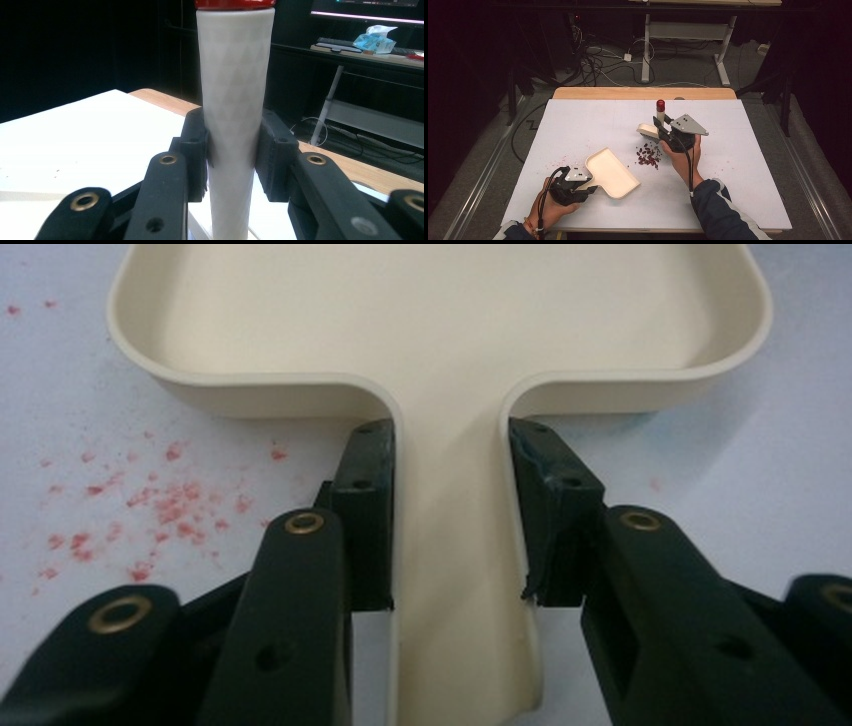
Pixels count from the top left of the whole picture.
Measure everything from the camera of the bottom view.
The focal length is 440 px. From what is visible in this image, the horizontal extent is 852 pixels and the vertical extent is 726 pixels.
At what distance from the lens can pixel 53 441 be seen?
0.14 m

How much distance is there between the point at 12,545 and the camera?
126 mm

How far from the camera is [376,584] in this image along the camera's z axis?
0.273 feet

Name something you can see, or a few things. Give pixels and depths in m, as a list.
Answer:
- cream dustpan [442, 313]: 0.141 m

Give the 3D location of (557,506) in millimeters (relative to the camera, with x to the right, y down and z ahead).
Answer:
(24, 4, 79)

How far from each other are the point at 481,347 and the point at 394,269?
0.04m

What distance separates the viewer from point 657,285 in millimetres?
145

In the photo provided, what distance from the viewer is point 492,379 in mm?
130

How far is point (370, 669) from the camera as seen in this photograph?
107 mm

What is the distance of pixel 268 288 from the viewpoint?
0.474 feet

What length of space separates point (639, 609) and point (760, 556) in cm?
8.7

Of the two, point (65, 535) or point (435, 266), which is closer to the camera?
point (65, 535)

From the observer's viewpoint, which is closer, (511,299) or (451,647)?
(451,647)

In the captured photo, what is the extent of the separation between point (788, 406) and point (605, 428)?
2.31 inches

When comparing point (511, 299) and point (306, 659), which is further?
point (511, 299)

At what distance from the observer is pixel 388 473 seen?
0.08 m

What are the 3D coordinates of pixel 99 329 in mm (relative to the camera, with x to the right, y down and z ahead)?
(-111, -53, 147)

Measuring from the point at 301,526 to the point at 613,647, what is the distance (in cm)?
5.6
